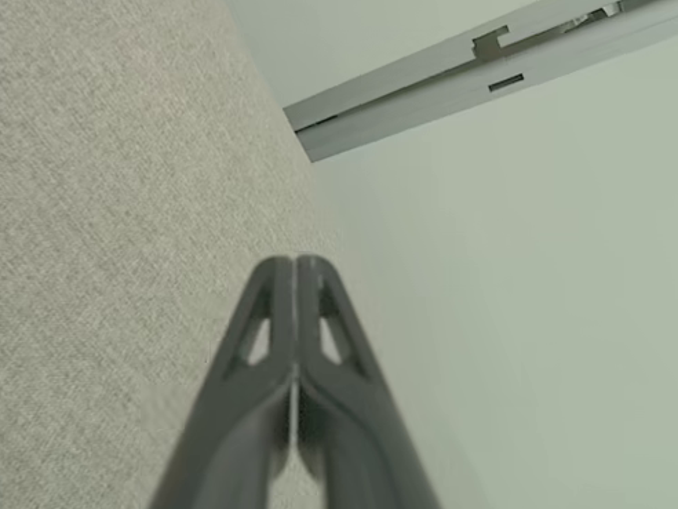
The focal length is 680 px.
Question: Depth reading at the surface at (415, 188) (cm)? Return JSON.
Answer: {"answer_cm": 77.9}

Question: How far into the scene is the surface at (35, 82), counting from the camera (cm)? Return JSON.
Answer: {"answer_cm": 20.9}

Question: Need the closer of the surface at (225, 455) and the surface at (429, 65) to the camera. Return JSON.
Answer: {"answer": "surface at (225, 455)"}

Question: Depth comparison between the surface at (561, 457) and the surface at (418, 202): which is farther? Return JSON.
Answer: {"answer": "surface at (561, 457)"}

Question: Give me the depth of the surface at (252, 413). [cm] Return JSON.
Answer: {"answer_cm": 7.4}

